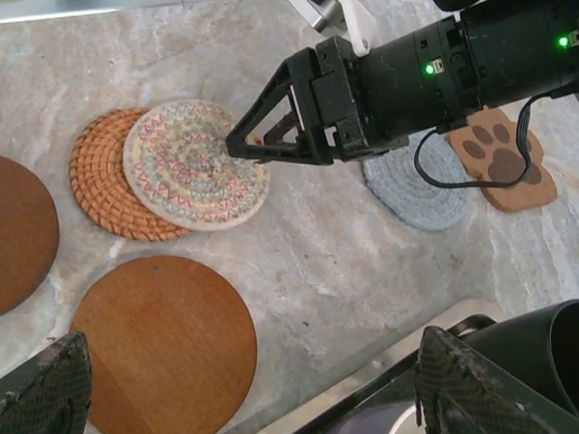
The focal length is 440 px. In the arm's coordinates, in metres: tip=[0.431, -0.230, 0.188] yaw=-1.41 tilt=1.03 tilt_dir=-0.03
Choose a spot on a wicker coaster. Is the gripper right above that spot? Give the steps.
Wicker coaster: pixel (106, 196)
Spot straight below the gripper: (158, 412)
Gap right in the image ≈ -0.047 m
Gap up in the image ≈ 0.128 m
Image right, in the arm's axes = (cos(yaw), sin(yaw)) = (cos(-1.41), sin(-1.41)) = (0.160, -0.987)
Image up, in the arm's axes = (-sin(yaw), cos(yaw)) = (0.987, 0.160)
Move = gap right * image right + gap up * image up = -0.047 * (0.160, -0.987) + 0.128 * (0.987, 0.160) = (0.119, 0.067) m
Target = tip + move = (0.431, -0.230) + (0.119, 0.067) = (0.550, -0.163) m
Distance to move = sqrt(0.119^2 + 0.067^2) = 0.137 m
Lined up (within 0.02 m)? 0.137 >= 0.02, so no
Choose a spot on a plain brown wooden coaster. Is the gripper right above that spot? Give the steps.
Plain brown wooden coaster: pixel (167, 328)
Spot straight below the gripper: (158, 412)
Gap right in the image ≈ 0.000 m
Gap up in the image ≈ 0.046 m
Image right, in the arm's axes = (cos(yaw), sin(yaw)) = (cos(-1.41), sin(-1.41)) = (0.160, -0.987)
Image up, in the arm's axes = (-sin(yaw), cos(yaw)) = (0.987, 0.160)
Move = gap right * image right + gap up * image up = 0.000 * (0.160, -0.987) + 0.046 * (0.987, 0.160) = (0.045, 0.007) m
Target = tip + move = (0.431, -0.230) + (0.045, 0.007) = (0.476, -0.223) m
Distance to move = sqrt(0.045^2 + 0.007^2) = 0.046 m
Lined up (within 0.02 m)? 0.046 >= 0.02, so no
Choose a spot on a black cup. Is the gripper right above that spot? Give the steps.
Black cup: pixel (536, 356)
Spot straight below the gripper: (158, 412)
Gap right in the image ≈ 0.181 m
Gap up in the image ≈ 0.024 m
Image right, in the arm's axes = (cos(yaw), sin(yaw)) = (cos(-1.41), sin(-1.41)) = (0.160, -0.987)
Image up, in the arm's axes = (-sin(yaw), cos(yaw)) = (0.987, 0.160)
Move = gap right * image right + gap up * image up = 0.181 * (0.160, -0.987) + 0.024 * (0.987, 0.160) = (0.053, -0.175) m
Target = tip + move = (0.431, -0.230) + (0.053, -0.175) = (0.484, -0.405) m
Distance to move = sqrt(0.053^2 + (-0.175)^2) = 0.183 m
Lined up (within 0.02 m)? 0.183 >= 0.02, so no
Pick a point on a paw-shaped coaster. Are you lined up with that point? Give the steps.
Paw-shaped coaster: pixel (485, 146)
Spot straight below the gripper: (158, 412)
Gap right in the image ≈ 0.288 m
Gap up in the image ≈ 0.238 m
Image right, in the arm's axes = (cos(yaw), sin(yaw)) = (cos(-1.41), sin(-1.41)) = (0.160, -0.987)
Image up, in the arm's axes = (-sin(yaw), cos(yaw)) = (0.987, 0.160)
Move = gap right * image right + gap up * image up = 0.288 * (0.160, -0.987) + 0.238 * (0.987, 0.160) = (0.281, -0.246) m
Target = tip + move = (0.431, -0.230) + (0.281, -0.246) = (0.712, -0.476) m
Distance to move = sqrt(0.281^2 + (-0.246)^2) = 0.373 m
Lined up (within 0.02 m)? 0.373 >= 0.02, so no
